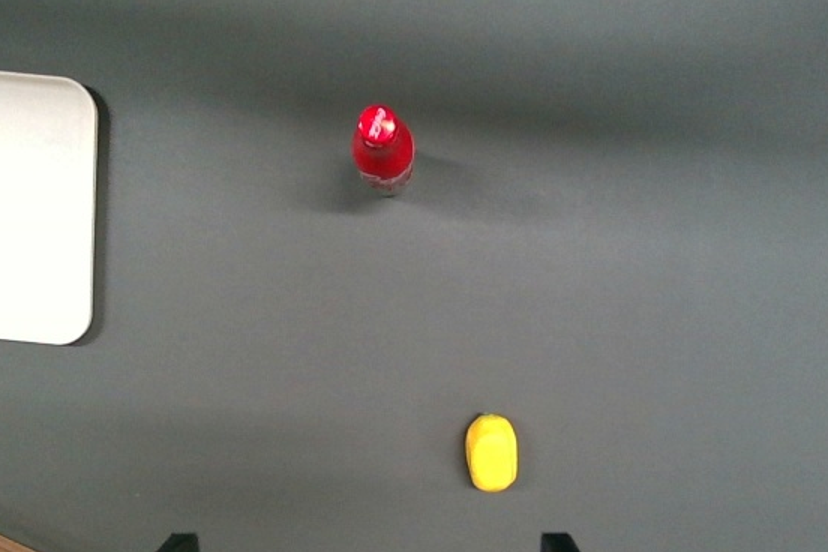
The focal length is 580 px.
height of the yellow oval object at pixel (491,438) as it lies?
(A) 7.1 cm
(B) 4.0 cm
B
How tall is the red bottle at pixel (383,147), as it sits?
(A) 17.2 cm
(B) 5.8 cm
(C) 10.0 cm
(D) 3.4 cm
A
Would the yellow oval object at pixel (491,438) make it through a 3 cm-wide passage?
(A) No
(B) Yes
A
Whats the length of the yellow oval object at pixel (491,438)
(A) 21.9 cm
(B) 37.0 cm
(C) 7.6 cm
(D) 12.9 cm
C
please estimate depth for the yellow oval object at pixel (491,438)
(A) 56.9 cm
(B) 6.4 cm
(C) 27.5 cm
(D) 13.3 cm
A
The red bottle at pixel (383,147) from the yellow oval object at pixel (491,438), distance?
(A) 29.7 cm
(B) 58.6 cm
A
